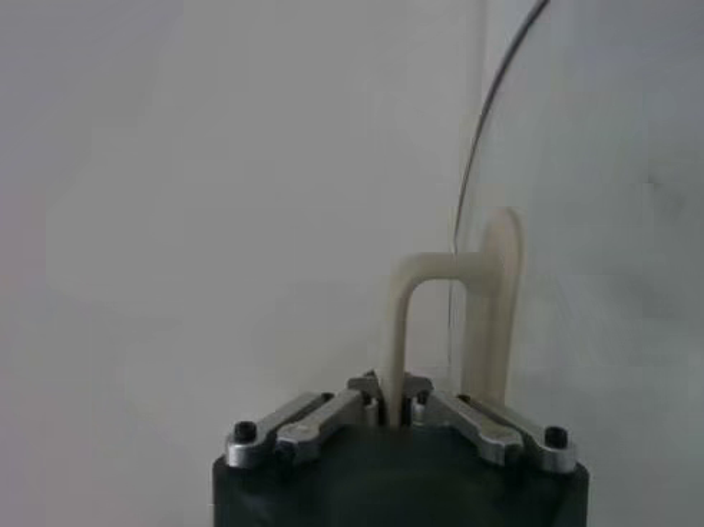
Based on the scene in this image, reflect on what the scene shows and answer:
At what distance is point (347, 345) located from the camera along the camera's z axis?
54.3 centimetres

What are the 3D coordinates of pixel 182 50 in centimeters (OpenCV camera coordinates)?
(-14.8, -18.6, 41.6)

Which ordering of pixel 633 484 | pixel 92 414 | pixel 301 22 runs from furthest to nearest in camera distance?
pixel 92 414, pixel 301 22, pixel 633 484

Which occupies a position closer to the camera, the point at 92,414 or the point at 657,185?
the point at 657,185

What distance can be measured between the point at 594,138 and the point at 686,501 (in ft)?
0.602

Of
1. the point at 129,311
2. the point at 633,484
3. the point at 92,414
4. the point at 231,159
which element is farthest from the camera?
the point at 92,414

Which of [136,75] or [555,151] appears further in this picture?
[136,75]

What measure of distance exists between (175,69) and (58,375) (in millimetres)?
363

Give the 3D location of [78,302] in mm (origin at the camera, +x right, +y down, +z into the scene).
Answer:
(-288, 41, 504)

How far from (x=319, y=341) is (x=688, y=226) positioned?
404mm

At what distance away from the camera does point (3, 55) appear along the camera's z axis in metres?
0.412

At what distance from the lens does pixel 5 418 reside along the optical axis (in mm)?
554

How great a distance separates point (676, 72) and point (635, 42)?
33 millimetres

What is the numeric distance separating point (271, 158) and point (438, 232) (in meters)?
0.185

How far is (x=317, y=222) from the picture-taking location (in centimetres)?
48.4

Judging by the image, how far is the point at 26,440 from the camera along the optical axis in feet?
1.860

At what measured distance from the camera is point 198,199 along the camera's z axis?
1.536 ft

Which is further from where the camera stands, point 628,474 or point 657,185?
point 628,474

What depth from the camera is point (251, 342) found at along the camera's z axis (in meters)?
0.534

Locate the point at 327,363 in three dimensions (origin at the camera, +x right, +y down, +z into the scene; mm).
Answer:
(-28, 116, 550)

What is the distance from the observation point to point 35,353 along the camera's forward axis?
0.524 meters

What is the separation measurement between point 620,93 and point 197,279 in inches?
16.30

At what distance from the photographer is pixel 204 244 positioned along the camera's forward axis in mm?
486
